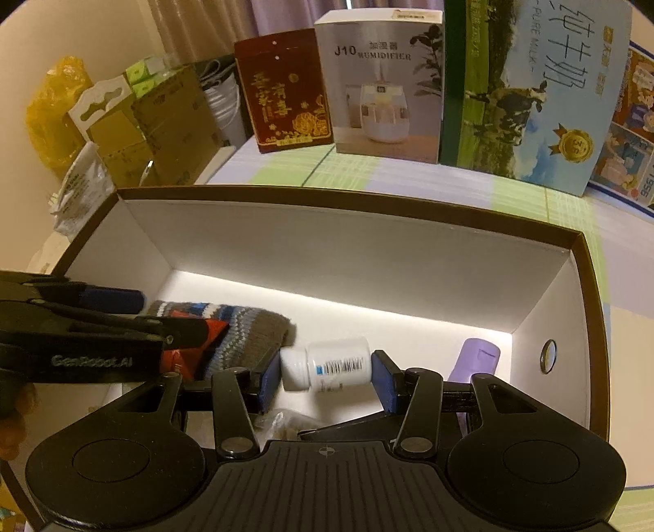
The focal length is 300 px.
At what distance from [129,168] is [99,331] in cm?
93.5

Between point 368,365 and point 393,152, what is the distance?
0.969 feet

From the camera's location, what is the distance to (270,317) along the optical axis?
0.224 meters

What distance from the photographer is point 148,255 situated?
26.0cm

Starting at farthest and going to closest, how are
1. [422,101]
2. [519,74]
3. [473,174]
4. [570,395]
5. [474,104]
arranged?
[473,174]
[422,101]
[474,104]
[519,74]
[570,395]

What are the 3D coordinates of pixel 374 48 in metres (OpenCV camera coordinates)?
(0.051, -0.236, 0.240)

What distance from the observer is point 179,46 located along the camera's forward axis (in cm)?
103.9

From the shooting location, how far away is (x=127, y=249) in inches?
9.25

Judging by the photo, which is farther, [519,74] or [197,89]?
[197,89]

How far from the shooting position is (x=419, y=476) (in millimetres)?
47

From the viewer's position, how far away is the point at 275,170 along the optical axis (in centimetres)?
37.2

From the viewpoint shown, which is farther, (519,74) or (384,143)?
(384,143)

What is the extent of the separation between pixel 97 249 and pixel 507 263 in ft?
0.978

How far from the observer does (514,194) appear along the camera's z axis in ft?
0.959

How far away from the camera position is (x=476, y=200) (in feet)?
0.967

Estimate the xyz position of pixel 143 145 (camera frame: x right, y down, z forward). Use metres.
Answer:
(-0.528, -0.397, 0.712)

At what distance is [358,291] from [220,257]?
0.116 metres

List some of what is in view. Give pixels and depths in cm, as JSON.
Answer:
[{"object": "white pill bottle", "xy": [327, 364], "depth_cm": 13.3}, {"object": "purple bottle", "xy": [476, 360], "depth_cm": 17.5}]
